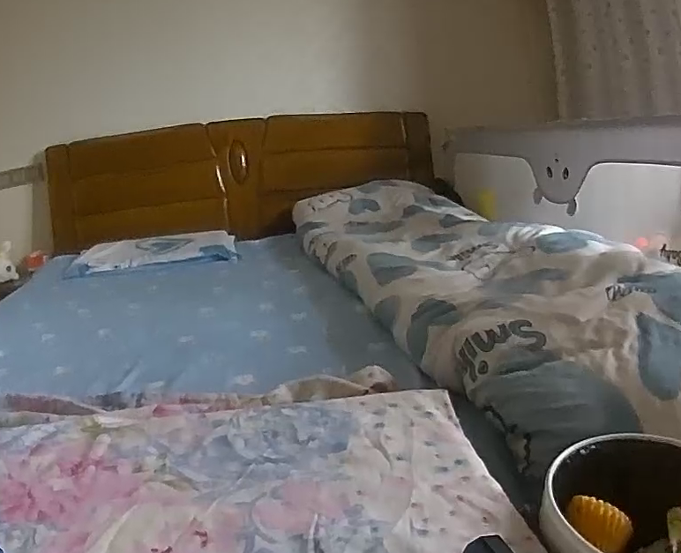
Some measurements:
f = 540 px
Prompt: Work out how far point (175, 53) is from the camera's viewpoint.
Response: 233 cm

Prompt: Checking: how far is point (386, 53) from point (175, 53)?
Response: 98 cm

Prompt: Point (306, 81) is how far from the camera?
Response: 245 cm

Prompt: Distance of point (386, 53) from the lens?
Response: 249 cm

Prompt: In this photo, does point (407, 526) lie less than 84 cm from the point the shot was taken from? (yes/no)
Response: yes

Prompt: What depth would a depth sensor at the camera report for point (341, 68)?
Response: 247 cm

